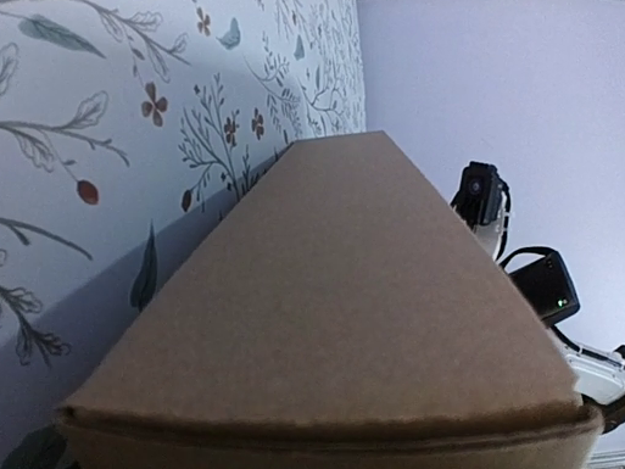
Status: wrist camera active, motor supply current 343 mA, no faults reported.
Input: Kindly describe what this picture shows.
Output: A large brown cardboard surface fills the centre of the view, with a white surface bearing a leaf and flower pattern on the left and black and white equipment against a plain pale wall on the right.
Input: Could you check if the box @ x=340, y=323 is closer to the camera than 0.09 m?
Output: Yep
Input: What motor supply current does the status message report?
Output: 343 mA
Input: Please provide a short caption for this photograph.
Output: Brown cardboard surface beside botanical-patterned material
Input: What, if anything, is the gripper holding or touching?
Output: No gripper contact is clearly visible
